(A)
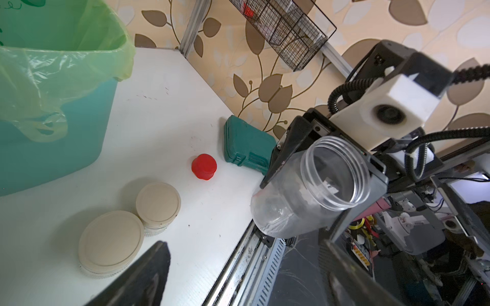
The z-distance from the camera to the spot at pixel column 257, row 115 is 0.816 m.
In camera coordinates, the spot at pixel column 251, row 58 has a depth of 0.734 m.
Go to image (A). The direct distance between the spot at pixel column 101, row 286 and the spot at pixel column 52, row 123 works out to 0.253 m.
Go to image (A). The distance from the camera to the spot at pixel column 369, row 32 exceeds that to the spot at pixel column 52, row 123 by 0.367 m.
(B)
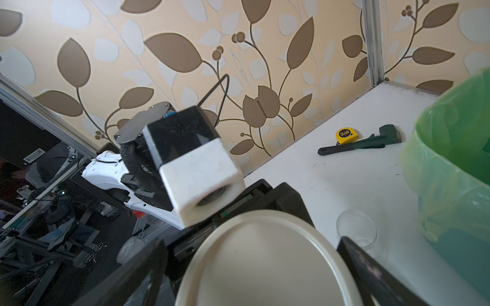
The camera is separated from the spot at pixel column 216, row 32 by 0.527 m.
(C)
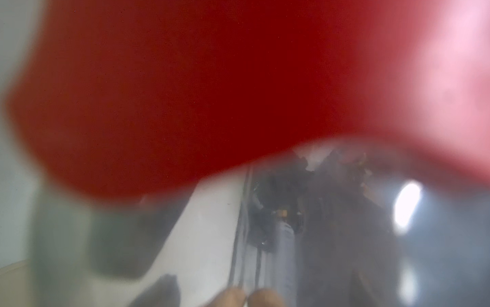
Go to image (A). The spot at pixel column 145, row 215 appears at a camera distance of 0.293 m.
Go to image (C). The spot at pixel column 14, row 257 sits 0.267 m from the camera.
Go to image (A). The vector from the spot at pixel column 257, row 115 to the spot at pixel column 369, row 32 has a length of 0.471 m.
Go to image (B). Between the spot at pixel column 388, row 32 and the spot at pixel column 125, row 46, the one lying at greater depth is the spot at pixel column 388, row 32.
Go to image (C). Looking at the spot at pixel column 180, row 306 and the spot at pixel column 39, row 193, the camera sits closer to the spot at pixel column 180, row 306.
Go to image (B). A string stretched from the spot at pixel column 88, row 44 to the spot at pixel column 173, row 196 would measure 0.650 m.
